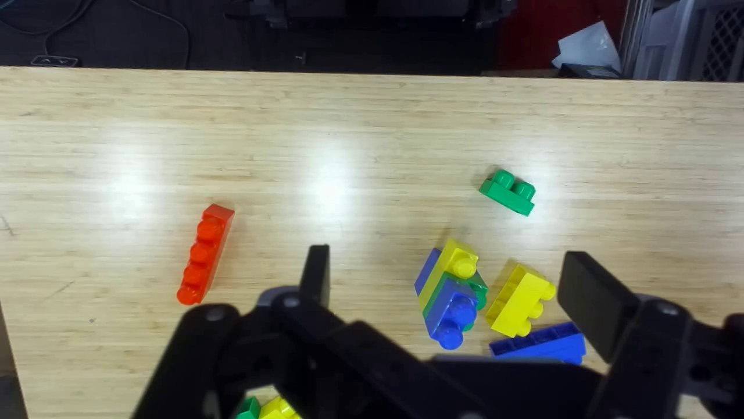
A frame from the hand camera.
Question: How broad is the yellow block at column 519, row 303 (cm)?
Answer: 6.1 centimeters.

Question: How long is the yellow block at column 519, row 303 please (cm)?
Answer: 9.8 centimeters.

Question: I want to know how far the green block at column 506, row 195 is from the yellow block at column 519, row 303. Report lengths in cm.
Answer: 15.7 centimeters.

